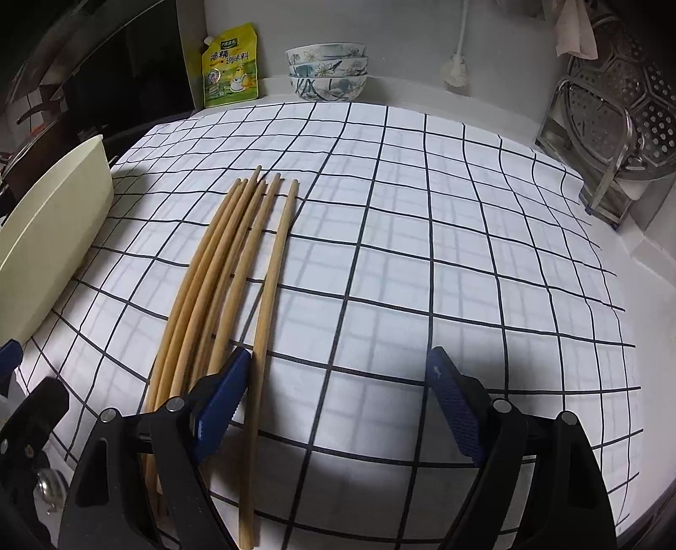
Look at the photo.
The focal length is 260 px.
How far does the camera sit from pixel (402, 256) (cm)? 15.6 centimetres
the depth at the checked cloth near (423, 237) (cm)? 16.6 centimetres
how far between pixel (229, 328) and pixel (402, 256)
(Unit: cm) 10.8 centimetres
Please identify which of pixel (275, 105) and pixel (229, 328) is nearest the camera. pixel (229, 328)
Where along the depth axis is pixel (335, 190), counting from the camera (cm)? 19.4 centimetres
distance from camera to pixel (280, 190) (cm)? 19.4 centimetres
How far away from the viewer does pixel (203, 341) sit (cm)? 12.0 centimetres
Camera distance of pixel (500, 375) (cm)? 11.3 centimetres
